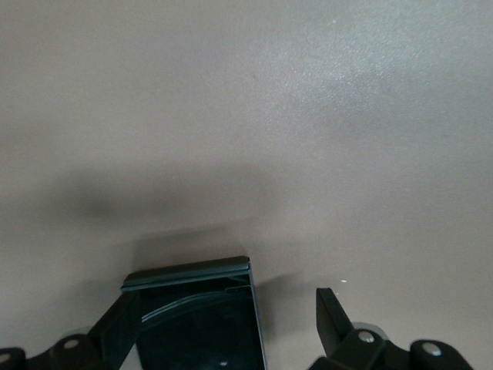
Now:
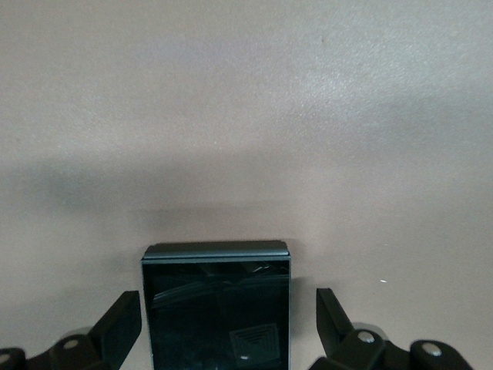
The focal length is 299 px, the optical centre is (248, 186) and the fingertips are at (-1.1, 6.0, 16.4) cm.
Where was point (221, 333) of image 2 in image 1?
[200, 344]
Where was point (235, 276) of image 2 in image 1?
[205, 292]
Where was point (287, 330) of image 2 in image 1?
[258, 335]
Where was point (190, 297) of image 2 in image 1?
[169, 315]
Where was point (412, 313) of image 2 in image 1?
[375, 306]
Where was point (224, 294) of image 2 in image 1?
[198, 310]
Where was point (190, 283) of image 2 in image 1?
[168, 303]
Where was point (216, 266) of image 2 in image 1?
[189, 285]
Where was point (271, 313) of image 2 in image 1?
[241, 322]
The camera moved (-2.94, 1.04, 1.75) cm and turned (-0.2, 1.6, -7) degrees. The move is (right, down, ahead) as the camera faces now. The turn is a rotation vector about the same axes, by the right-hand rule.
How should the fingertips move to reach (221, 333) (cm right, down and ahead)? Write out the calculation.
Same point in image 1: (200, 344)
Lens distortion: small
Corrected for the turn = (200, 344) rotated by (0.2, -1.6, 7) degrees = (173, 336)
Disparity in x = 173 - 221 = -48 px
Pixels from centre = 173 - 248 = -75 px
Depth = (focal length × move right - pixels from centre × move ahead) / disparity = (299 × (-2.94) - (-75) × 1.75) / (-48) = (-879.06 - (-131.25)) / (-48) = -747.81 / (-48) = 15.6 cm
Right of the camera = (x - centre x) × depth / focal length = (221 - 248) × 15.6 / 299 = -1.4 cm
Down from the camera = (y - centre y) × depth / focal length = (333 - 186) × 15.6 / 299 = 7.7 cm
From the fingertips = (right, down, depth) - fingertips = (-1.4, 7.7, 15.6) - (-1.1, 6.0, 16.4) = (-0.3, 1.7, -0.8) cm
Would closing now pinch that exact spot? maybe
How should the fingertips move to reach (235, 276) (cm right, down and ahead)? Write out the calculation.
Same point in image 1: (205, 292)
Lens distortion: small
Corrected for the turn = (205, 292) rotated by (0.2, -1.6, 7) degrees = (184, 285)
Disparity in x = 184 - 235 = -51 px
Pixels from centre = 184 - 248 = -64 px
Depth = (focal length × move right - pixels from centre × move ahead) / disparity = (299 × (-2.94) - (-64) × 1.75) / (-51) = (-879.06 - (-112)) / (-51) = -767.06 / (-51) = 15.0 cm
Right of the camera = (x - centre x) × depth / focal length = (235 - 248) × 15.0 / 299 = -0.7 cm
Down from the camera = (y - centre y) × depth / focal length = (276 - 186) × 15.0 / 299 = 4.5 cm
From the fingertips = (right, down, depth) - fingertips = (-0.7, 4.5, 15.0) - (-1.1, 6.0, 16.4) = (0.4, -1.5, -1.4) cm
Would closing now pinch that exact spot? maybe
